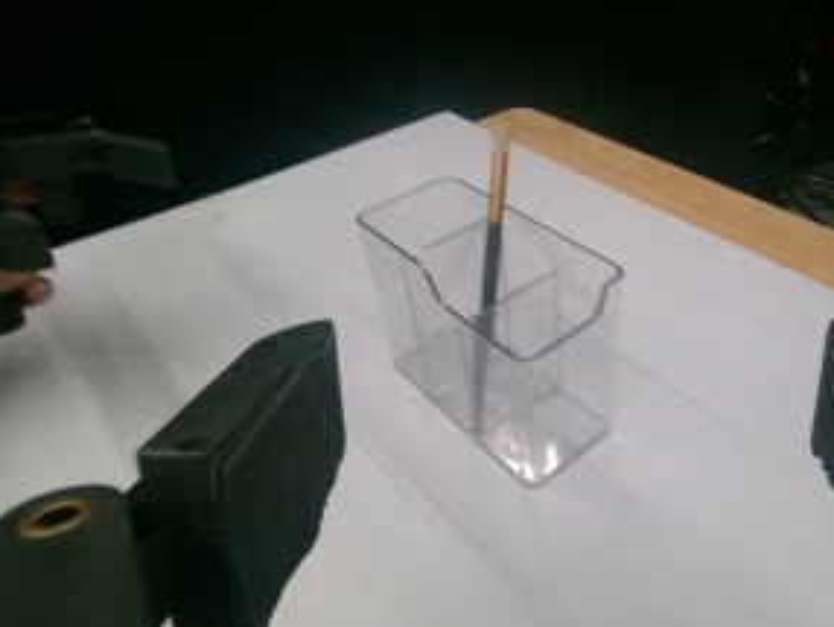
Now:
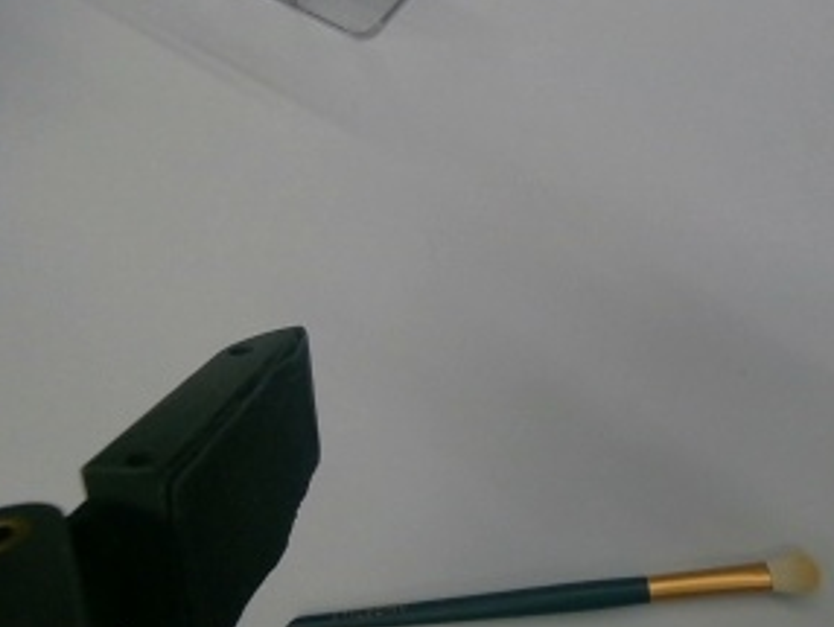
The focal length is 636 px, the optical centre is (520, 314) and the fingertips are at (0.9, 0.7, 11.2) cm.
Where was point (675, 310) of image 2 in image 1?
out of view
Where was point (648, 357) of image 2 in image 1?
out of view
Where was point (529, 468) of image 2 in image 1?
out of view
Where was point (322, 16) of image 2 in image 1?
[502, 460]
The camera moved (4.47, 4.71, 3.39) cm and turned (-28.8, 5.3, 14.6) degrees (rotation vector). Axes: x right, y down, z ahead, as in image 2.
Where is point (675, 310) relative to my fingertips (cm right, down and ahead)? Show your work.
Match in image 1: out of view, so can't triangulate
Depth ≈ 21.4 cm
Right of the camera = (x - centre x) × depth / focal length = (675 - 520) × 21.4 / 636 = 5.2 cm
Down from the camera = (y - centre y) × depth / focal length = (310 - 314) × 21.4 / 636 = -0.1 cm
From the fingertips = (right, down, depth) - fingertips = (5.2, -0.1, 21.4) - (0.9, 0.7, 11.2) = (4.3, -0.8, 10.2) cm
Between the fingers? no
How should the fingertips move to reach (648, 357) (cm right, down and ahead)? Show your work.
Match in image 1: out of view, so can't triangulate
Depth ≈ 21.0 cm
Right of the camera = (x - centre x) × depth / focal length = (648 - 520) × 21.0 / 636 = 4.2 cm
Down from the camera = (y - centre y) × depth / focal length = (357 - 314) × 21.0 / 636 = 1.4 cm
From the fingertips = (right, down, depth) - fingertips = (4.2, 1.4, 21.0) - (0.9, 0.7, 11.2) = (3.3, 0.7, 9.8) cm
Between the fingers? no
